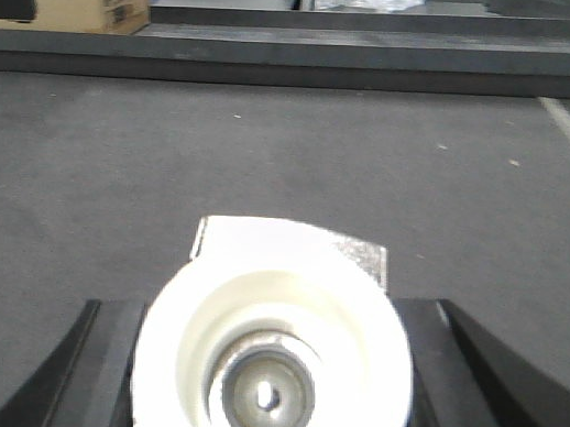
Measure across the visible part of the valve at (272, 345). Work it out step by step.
True span ≈ 4.5 cm
Opposite edges: (136, 345), (407, 345)
Span in pixels = 407 − 136 = 271 px
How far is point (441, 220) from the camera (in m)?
0.664
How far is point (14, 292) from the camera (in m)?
0.566
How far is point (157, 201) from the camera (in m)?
0.696
